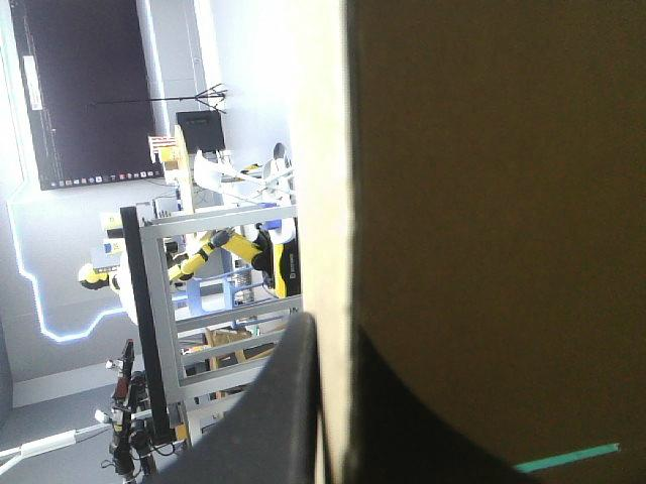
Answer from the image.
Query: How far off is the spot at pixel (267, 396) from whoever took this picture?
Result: 0.081m
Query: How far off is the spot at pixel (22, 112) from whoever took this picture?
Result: 3.818m
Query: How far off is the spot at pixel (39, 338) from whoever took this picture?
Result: 4.150m
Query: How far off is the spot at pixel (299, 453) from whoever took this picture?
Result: 0.065m
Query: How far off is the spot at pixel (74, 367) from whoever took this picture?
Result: 4.272m
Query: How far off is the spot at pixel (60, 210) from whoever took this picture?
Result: 4.023m
